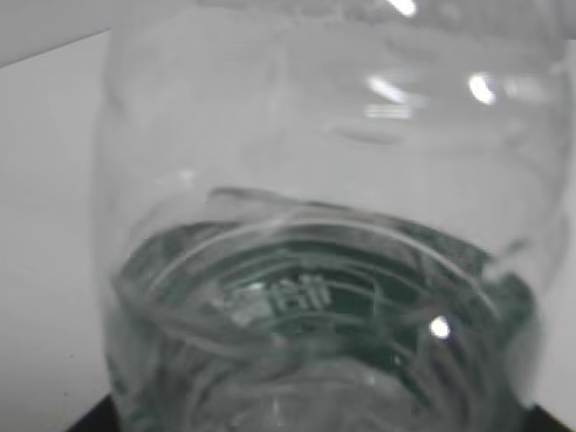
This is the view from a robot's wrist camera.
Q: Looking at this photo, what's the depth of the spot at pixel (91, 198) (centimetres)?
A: around 28.7 centimetres
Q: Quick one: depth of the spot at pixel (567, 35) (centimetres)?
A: around 58.2 centimetres
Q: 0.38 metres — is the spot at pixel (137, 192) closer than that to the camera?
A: yes
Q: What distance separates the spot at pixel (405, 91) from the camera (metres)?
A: around 0.392 metres
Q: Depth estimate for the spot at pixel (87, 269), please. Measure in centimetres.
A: around 23.7 centimetres
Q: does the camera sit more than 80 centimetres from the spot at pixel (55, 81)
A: no
